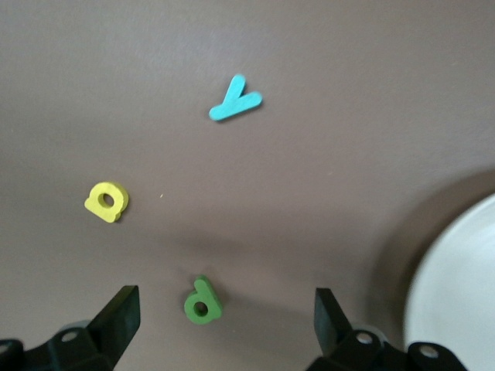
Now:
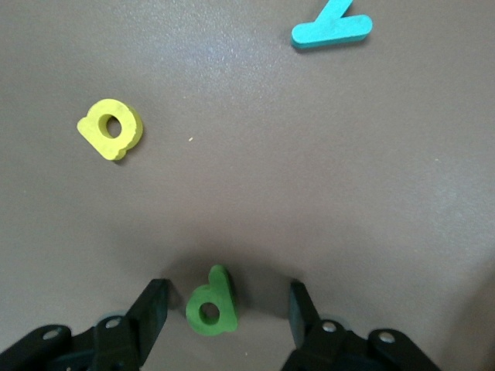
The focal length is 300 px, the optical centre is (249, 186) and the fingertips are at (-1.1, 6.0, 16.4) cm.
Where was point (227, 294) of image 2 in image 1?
[210, 295]
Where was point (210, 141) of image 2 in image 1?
[175, 194]
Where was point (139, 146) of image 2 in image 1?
[128, 208]
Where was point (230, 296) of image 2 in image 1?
[213, 296]
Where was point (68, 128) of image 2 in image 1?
[79, 207]
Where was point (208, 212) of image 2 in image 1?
[185, 241]
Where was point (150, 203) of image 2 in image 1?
[144, 244]
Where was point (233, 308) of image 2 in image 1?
[216, 303]
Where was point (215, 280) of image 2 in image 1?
[200, 287]
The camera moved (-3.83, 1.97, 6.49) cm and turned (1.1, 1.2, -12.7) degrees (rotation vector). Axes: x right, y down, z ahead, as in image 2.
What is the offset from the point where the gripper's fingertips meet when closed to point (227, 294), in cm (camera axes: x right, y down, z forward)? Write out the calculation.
In image 1: (210, 295)
Lens distortion: small
Without the rotation = (210, 295) rotated by (-1.1, -1.2, 12.7) degrees = (179, 290)
Shift in x = 179 − 227 = -48 px
Pixels from centre = 179 − 249 = -70 px
Depth = (focal length × move right − pixels from centre × move ahead) / shift = (300 × (-3.83) − (-70) × 6.49) / (-48) = (-1149 − (-454.3)) / (-48) = -694.7 / (-48) = 14.5 cm
Right of the camera = (x − centre x) × depth / focal length = (227 − 249) × 14.5 / 300 = -1.1 cm
Down from the camera = (y − centre y) × depth / focal length = (294 − 186) × 14.5 / 300 = 5.2 cm
Offset = (right, down, depth) − fingertips = (-1.1, 5.2, 14.5) − (-1.1, 6.0, 16.4) = (0.0, -0.8, -1.9) cm
Between the fingers? yes
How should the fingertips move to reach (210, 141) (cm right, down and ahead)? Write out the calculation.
In image 1: (175, 194)
Lens distortion: small
Without the rotation = (175, 194) rotated by (-1.1, -1.2, 12.7) degrees = (168, 183)
Shift in x = 168 − 210 = -42 px
Pixels from centre = 168 − 249 = -81 px
Depth = (focal length × move right − pixels from centre × move ahead) / shift = (300 × (-3.83) − (-81) × 6.49) / (-42) = (-1149 − (-525.69)) / (-42) = -623.31 / (-42) = 14.8 cm
Right of the camera = (x − centre x) × depth / focal length = (210 − 249) × 14.8 / 300 = -1.9 cm
Down from the camera = (y − centre y) × depth / focal length = (141 − 186) × 14.8 / 300 = -2.2 cm
Offset = (right, down, depth) − fingertips = (-1.9, -2.2, 14.8) − (-1.1, 6.0, 16.4) = (-0.8, -8.2, -1.6) cm
Between the fingers? no
